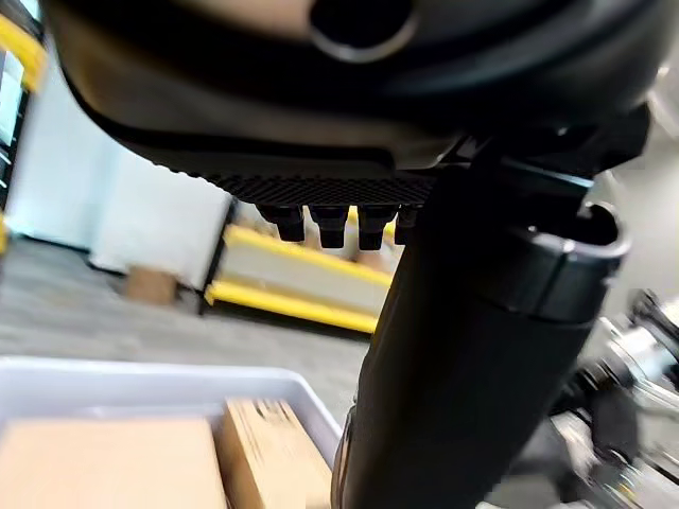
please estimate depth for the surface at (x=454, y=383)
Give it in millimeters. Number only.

65

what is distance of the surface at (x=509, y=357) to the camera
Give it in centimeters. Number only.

6

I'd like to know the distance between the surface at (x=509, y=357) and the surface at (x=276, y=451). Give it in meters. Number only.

0.57

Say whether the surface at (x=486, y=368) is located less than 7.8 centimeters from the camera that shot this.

yes

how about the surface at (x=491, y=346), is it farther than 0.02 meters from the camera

yes

